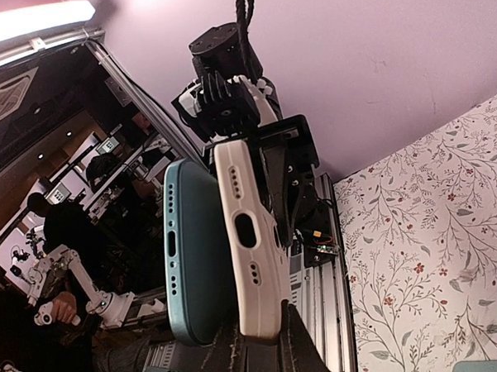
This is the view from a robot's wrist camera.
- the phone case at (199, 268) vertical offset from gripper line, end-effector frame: up by 0.023m
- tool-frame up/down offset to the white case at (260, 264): up by 0.031m
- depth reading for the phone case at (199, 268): 0.085m
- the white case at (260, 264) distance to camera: 0.077m
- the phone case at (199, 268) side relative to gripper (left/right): left
